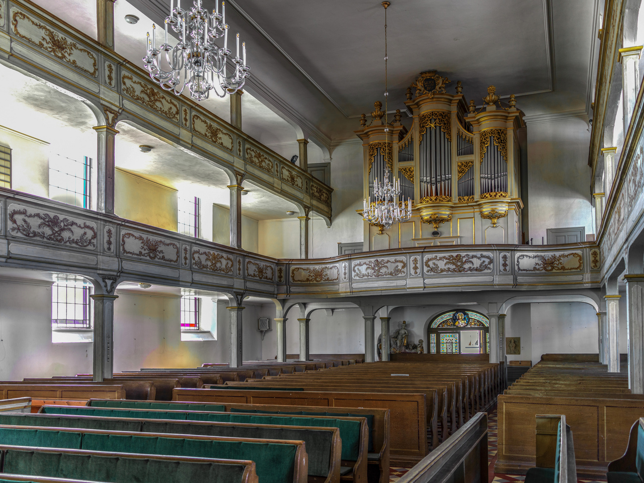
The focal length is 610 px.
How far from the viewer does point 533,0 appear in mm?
13720

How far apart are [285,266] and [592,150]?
8.97m

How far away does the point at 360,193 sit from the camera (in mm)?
21025

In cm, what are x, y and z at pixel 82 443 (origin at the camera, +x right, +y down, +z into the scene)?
(-166, 140, 420)

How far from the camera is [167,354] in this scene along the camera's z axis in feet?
61.0

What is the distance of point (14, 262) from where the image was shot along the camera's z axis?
29.6ft

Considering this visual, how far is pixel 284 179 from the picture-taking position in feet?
59.2

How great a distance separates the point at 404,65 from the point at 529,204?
590 centimetres

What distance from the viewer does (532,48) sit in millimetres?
15976

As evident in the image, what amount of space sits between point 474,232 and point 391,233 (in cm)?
251

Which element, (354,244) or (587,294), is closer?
(587,294)

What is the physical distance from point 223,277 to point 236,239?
1.26m

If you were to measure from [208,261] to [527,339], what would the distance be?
1123cm

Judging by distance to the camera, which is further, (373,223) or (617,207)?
(373,223)

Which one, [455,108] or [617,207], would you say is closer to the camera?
[617,207]

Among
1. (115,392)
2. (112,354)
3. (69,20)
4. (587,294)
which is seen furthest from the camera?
(587,294)

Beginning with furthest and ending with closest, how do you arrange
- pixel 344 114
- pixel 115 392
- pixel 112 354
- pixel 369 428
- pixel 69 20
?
pixel 344 114, pixel 69 20, pixel 112 354, pixel 115 392, pixel 369 428

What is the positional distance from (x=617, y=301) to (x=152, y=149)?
1087 cm

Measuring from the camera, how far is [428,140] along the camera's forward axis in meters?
17.7

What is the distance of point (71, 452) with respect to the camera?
351cm

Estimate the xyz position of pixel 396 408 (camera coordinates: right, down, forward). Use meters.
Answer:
(0.91, 2.05, 7.53)

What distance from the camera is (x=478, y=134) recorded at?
17498 millimetres

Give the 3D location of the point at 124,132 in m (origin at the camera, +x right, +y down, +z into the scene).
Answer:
(-4.40, -2.43, 13.55)
